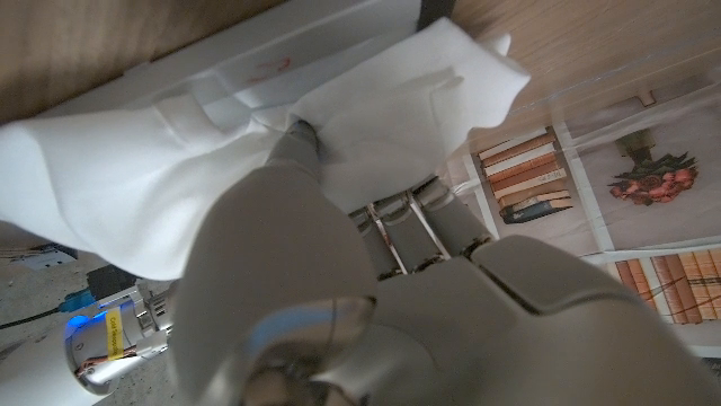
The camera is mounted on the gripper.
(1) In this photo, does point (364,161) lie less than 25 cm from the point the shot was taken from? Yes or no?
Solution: Yes.
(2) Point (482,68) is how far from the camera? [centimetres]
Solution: 10.8 cm.
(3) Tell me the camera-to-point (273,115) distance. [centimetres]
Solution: 11.5 cm.
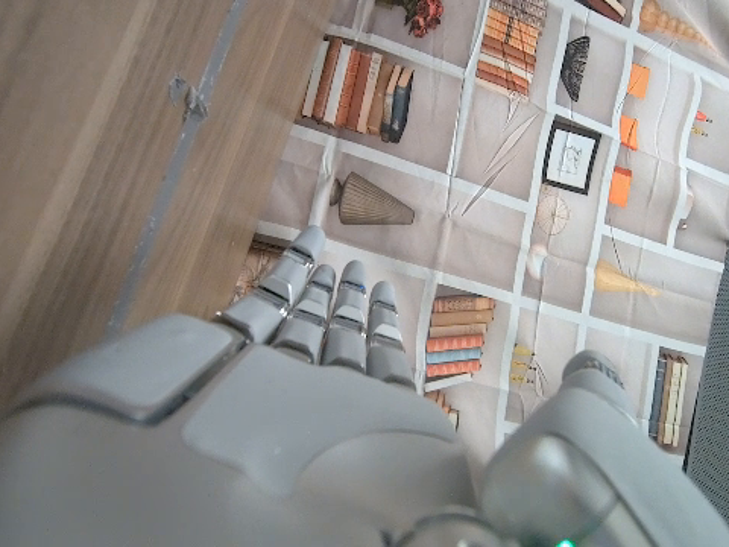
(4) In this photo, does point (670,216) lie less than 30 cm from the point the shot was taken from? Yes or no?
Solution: No.
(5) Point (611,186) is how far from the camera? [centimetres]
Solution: 59.3 cm.
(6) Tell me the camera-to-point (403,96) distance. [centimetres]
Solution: 55.7 cm.
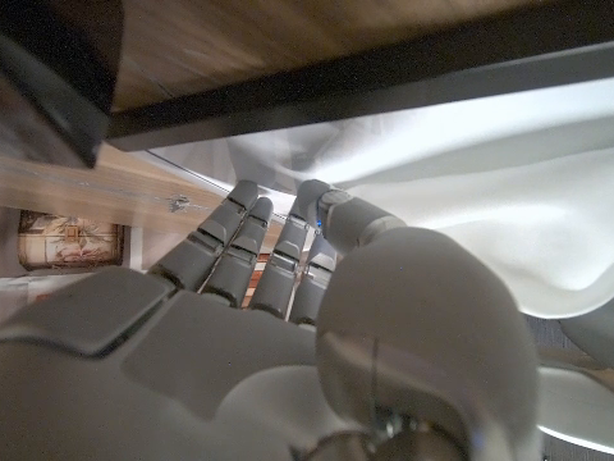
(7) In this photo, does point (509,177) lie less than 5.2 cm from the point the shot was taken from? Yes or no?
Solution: No.
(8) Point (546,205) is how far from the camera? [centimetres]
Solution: 11.4 cm.
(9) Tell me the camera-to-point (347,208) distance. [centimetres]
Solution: 10.2 cm.
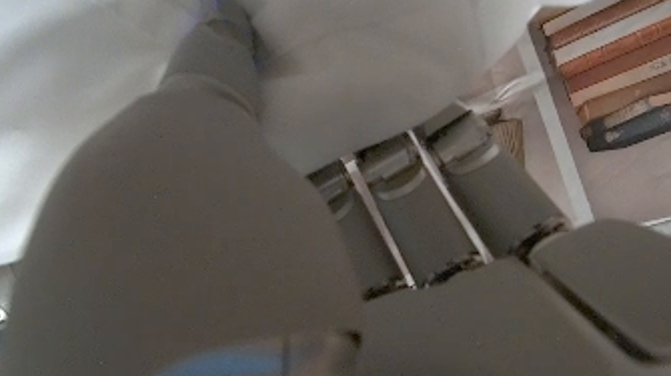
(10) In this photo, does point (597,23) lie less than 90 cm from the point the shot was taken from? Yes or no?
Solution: Yes.
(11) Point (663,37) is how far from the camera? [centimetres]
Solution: 48.5 cm.
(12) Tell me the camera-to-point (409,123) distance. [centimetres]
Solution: 11.7 cm.
